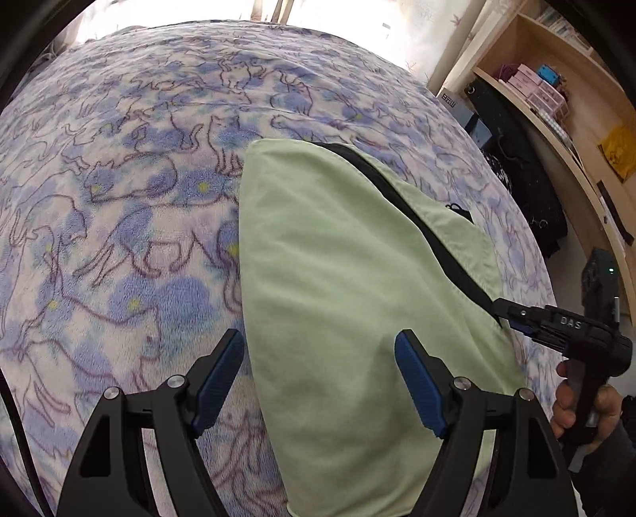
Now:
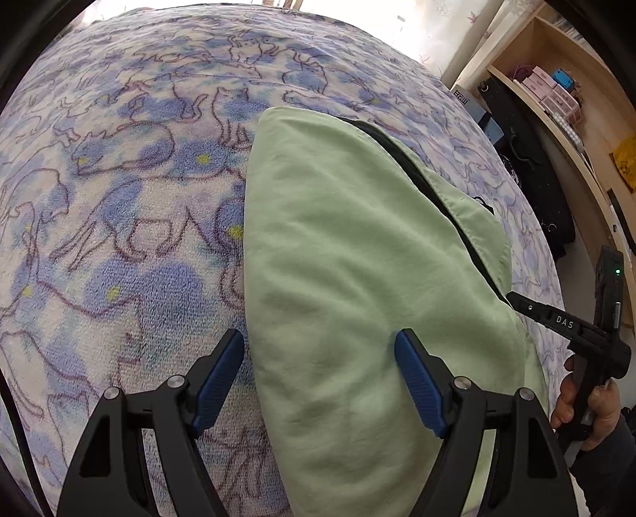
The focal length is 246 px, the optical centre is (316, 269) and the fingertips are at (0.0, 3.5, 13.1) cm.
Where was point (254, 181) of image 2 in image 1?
[243, 208]
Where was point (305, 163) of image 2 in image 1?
[282, 190]
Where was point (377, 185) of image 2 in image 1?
[348, 200]
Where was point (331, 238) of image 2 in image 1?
[307, 252]
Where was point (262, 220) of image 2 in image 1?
[250, 241]
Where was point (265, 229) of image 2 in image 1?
[253, 248]
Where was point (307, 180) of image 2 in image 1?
[284, 204]
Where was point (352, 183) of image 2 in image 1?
[324, 202]
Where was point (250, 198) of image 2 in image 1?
[241, 222]
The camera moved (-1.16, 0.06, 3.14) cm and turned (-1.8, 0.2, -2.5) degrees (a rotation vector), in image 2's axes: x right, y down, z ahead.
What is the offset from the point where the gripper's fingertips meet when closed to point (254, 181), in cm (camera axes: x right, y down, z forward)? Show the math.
Match in image 1: (243, 208)
Lens distortion: too large to triangulate
Depth by eye ~ 12.7 cm
Right of the camera ~ -3.4 cm
Down from the camera ~ -4.9 cm
Offset = (right, down, depth) - fingertips = (-3.4, -4.9, 12.7) - (0.0, 3.5, 13.1) = (-3.4, -8.4, -0.4) cm
Between the fingers? no
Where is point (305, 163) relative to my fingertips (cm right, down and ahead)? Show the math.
Match in image 1: (282, 190)
Lens distortion: too large to triangulate
Depth by eye ~ 12.6 cm
Right of the camera ~ -0.6 cm
Down from the camera ~ -5.8 cm
Offset = (right, down, depth) - fingertips = (-0.6, -5.8, 12.6) - (0.0, 3.5, 13.1) = (-0.6, -9.3, -0.5) cm
Between the fingers? no
